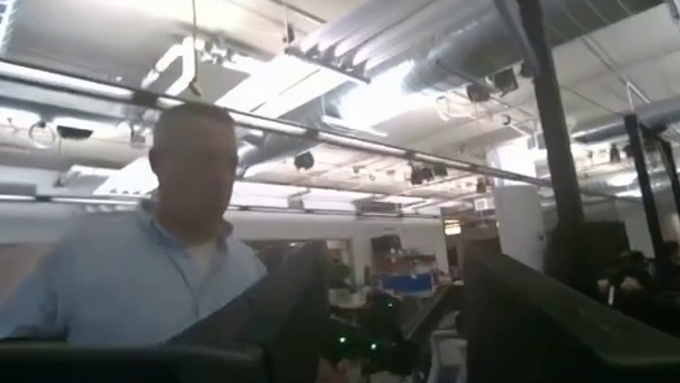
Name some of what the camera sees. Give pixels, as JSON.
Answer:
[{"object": "light shirt", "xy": [180, 275]}]

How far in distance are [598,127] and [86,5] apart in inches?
157.22

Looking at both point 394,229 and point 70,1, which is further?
point 394,229

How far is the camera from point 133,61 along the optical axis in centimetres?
272.7

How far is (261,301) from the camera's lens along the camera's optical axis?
7.3 cm

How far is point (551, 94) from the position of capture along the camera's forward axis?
0.687 meters

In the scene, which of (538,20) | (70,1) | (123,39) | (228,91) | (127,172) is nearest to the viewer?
(538,20)

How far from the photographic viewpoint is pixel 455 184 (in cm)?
427.1

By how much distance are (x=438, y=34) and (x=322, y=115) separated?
1.152 meters

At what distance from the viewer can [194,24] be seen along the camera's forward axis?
2.457 m

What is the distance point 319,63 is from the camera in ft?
8.760

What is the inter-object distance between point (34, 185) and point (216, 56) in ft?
6.670

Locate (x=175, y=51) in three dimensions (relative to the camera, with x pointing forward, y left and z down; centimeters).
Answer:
(267.6, 103.1, -87.7)

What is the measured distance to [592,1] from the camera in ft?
6.919

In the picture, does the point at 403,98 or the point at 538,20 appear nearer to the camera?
the point at 538,20

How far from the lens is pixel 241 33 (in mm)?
2602

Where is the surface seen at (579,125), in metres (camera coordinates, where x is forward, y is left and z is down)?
(3.763, -2.152, -0.592)

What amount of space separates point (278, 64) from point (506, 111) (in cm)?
213.1
